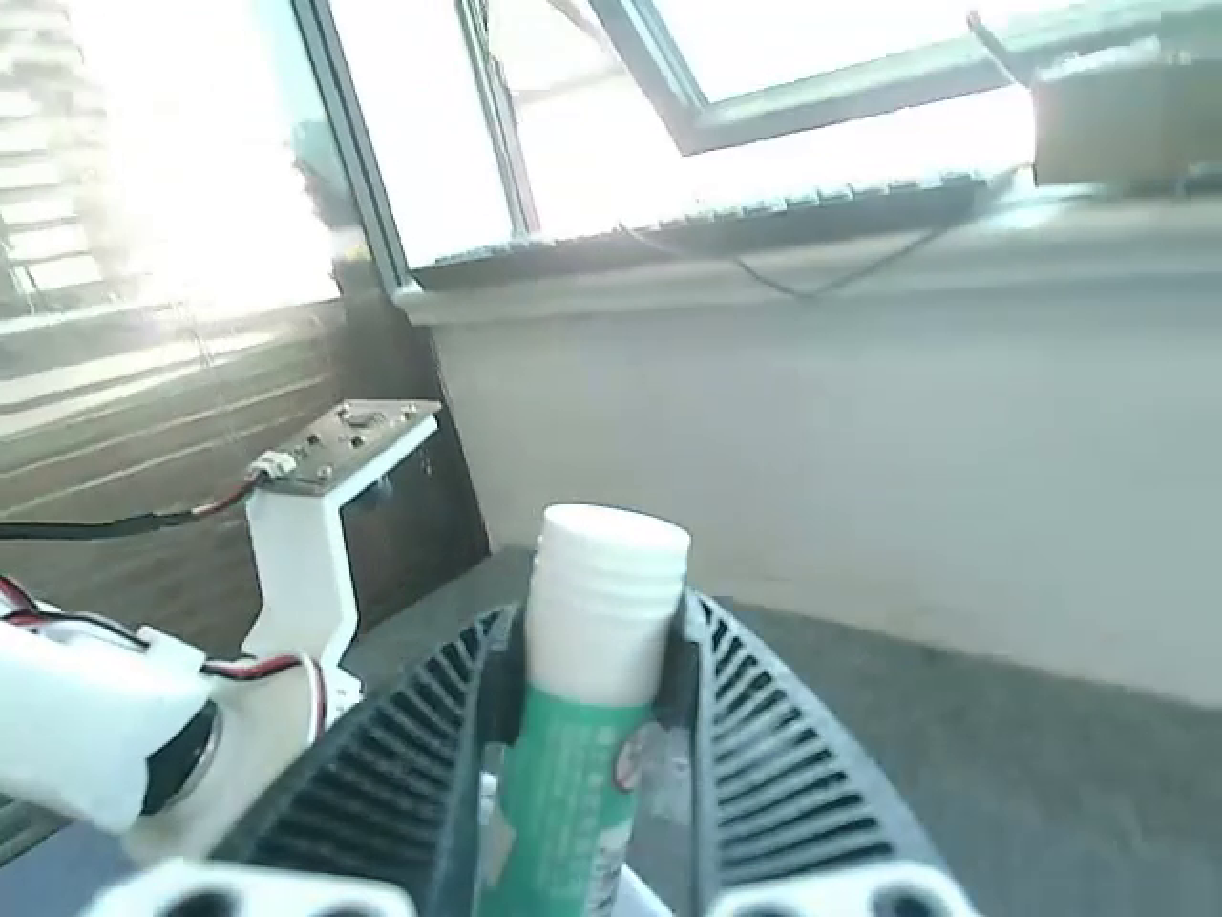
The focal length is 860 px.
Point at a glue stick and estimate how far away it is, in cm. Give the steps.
Position in the image: (608, 574)
Opposite edges: (523, 707), (646, 732)
Span in pixels = √((646 − 523)² + (732 − 707)²) = 126 px
Actual span ≈ 1.8 cm
Distance = focal length × actual span / span in pixels = 860 × 1.8 / 126 = 12.3 cm
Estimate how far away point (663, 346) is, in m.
0.64
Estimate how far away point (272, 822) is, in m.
0.08
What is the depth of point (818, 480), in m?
0.60
